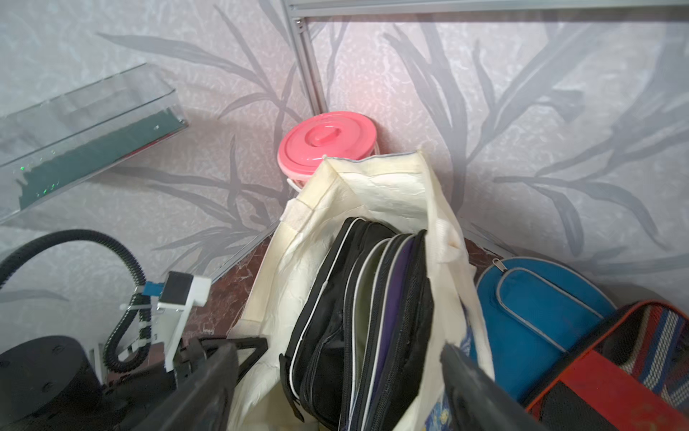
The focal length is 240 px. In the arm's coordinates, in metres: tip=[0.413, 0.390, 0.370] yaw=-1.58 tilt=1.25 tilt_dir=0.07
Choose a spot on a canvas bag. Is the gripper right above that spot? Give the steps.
Canvas bag: at (386, 189)
Where the gripper would land: (382, 421)
Gap right in the picture ~ 0.037 m
Gap up in the picture ~ 0.210 m
Picture right, in the arm's axes = (cos(yaw), sin(yaw)) = (cos(-1.58), sin(-1.58)) = (-0.009, -1.000)
Picture up, in the arm's axes = (-sin(yaw), cos(yaw)) = (1.000, -0.009)
Move = gap right * picture right + gap up * picture up = 0.037 * (-0.009, -1.000) + 0.210 * (1.000, -0.009) = (0.210, -0.039) m
Goal = tip + move = (0.413, 0.390) + (0.210, -0.039) = (0.623, 0.351) m
Length of the move = sqrt(0.210**2 + (-0.039)**2) = 0.214 m
Lined up (within 0.02 m)? 0.214 >= 0.02, so no
